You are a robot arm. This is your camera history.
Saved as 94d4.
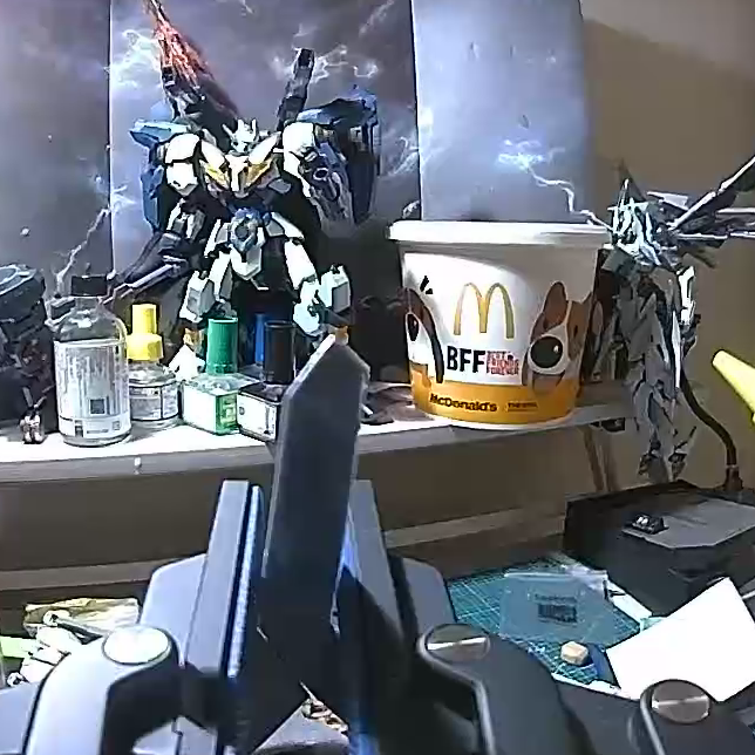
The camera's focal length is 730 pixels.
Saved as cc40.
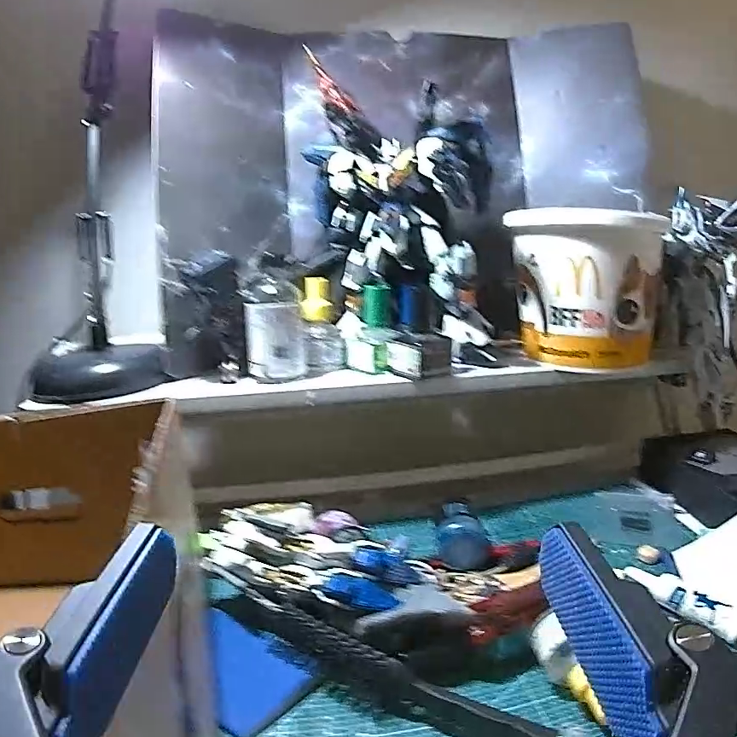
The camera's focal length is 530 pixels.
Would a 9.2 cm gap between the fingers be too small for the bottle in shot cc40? Nope.
